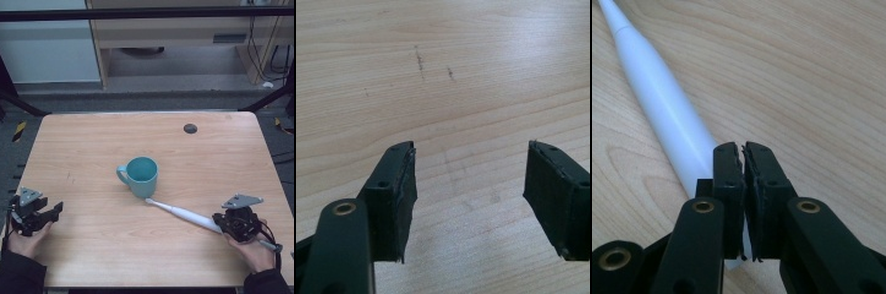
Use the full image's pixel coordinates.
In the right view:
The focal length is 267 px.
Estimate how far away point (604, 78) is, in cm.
17.1
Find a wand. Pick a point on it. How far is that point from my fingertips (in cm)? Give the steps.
Where the fingertips would meet: at (738, 162), depth ≈ 11.2 cm
Wand: at (661, 102), depth ≈ 14.3 cm
Forward = object depth - fingertip depth = 14.3 - 11.2 = 3.1 cm
Right of the fingertips ≈ -3.9 cm
Down from the fingertips ≈ -3.0 cm
Total distance = √(forward² + right² + down²) = √(3.1² + (-3.9)² + (-3.0)²) = 5.8 cm
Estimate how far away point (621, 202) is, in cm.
13.8
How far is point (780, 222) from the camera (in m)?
0.075
